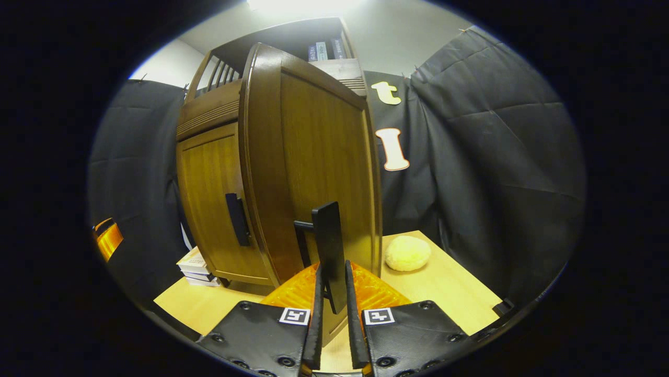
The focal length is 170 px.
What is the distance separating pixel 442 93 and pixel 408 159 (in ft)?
2.030

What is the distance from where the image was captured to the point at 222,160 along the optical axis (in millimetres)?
337

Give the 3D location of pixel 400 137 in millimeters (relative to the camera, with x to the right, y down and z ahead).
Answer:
(479, -460, 1120)

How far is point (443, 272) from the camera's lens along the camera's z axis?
0.477 metres

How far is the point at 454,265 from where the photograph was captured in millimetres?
486

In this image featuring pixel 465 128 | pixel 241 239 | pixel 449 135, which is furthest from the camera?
pixel 449 135

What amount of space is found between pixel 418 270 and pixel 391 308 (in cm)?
62.6

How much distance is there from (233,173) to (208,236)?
23.9 centimetres

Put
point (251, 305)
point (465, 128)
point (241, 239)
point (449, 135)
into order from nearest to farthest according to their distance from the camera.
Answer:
point (251, 305) → point (241, 239) → point (465, 128) → point (449, 135)

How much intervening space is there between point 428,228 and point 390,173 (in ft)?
1.835

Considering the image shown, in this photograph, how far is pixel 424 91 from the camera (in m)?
0.941

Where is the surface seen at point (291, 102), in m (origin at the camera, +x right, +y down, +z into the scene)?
(-0.047, -0.110, 0.155)

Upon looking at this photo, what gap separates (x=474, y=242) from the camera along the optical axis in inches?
25.95

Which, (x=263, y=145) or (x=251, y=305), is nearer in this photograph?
(x=251, y=305)

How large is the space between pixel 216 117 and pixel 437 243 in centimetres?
138.6

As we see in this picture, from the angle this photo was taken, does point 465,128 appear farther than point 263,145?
Yes

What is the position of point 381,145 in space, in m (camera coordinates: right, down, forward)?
(0.322, -0.368, 1.105)

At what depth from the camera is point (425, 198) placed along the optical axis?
43.35 inches

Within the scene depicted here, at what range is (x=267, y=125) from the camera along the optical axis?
13.5 centimetres

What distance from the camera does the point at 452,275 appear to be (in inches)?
17.22

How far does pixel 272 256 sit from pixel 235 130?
35.0cm

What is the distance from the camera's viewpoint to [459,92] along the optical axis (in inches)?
23.05

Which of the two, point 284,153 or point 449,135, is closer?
point 284,153
